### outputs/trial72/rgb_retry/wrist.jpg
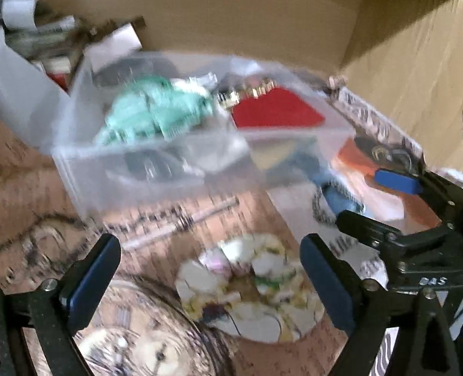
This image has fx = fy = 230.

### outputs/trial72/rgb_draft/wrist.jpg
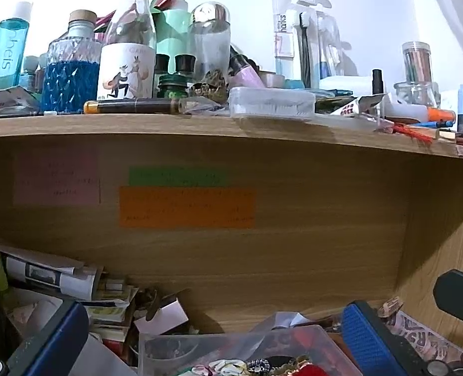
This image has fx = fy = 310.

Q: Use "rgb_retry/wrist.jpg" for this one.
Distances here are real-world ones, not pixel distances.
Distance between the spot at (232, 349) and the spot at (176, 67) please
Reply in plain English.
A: 29.0 cm
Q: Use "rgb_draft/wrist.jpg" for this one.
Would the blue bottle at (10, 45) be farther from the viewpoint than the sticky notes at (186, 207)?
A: No
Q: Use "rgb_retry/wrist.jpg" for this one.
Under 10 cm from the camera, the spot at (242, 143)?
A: No
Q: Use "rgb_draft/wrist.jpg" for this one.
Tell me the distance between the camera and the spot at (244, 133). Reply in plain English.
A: It's about 23.5 cm away.
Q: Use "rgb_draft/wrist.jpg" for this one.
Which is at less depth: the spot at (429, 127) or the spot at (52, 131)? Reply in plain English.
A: The spot at (52, 131) sits closer.
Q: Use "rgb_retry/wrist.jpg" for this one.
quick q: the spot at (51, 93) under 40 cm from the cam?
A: Yes
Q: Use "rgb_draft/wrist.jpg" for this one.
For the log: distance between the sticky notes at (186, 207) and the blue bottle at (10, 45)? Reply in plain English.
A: Best guess: 33.9 cm.
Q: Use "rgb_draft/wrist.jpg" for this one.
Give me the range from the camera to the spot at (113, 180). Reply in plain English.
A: Depth: 42.5 cm.
